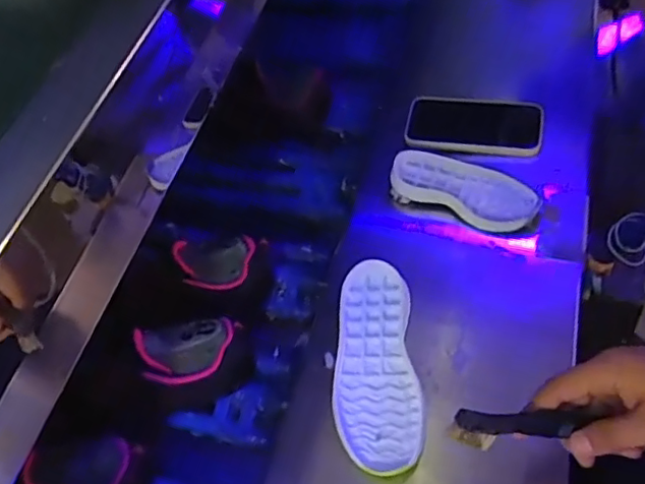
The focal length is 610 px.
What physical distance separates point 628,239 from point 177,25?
85.4 cm

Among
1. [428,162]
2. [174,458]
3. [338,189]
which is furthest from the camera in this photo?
[338,189]

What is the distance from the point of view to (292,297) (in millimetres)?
679

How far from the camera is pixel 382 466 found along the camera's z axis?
0.508 m

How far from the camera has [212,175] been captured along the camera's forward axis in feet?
2.598

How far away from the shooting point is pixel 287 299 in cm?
67.7

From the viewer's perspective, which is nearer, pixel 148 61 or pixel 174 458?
pixel 174 458

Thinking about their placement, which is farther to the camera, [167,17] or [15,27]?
[167,17]

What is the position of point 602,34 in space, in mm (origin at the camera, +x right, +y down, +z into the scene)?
(448, -333, 980)

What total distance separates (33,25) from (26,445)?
42.0 cm

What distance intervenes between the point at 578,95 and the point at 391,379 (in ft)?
2.350

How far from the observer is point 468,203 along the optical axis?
0.662m

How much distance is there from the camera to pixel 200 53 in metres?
1.150

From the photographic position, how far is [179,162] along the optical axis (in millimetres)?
781

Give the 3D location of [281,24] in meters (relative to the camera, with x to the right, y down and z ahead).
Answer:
(-0.068, -0.357, 1.008)

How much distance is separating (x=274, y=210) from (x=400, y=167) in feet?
0.615

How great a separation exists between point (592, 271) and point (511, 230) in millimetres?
88

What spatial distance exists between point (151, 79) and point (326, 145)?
14.78 inches

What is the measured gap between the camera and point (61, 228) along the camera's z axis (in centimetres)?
93.7

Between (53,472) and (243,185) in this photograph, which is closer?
(53,472)

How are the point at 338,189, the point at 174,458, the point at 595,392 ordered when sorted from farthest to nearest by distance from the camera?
1. the point at 338,189
2. the point at 174,458
3. the point at 595,392

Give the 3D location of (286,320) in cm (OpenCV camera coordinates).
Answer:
(-3.9, 8.6, 66.7)

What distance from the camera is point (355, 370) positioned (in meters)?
0.567
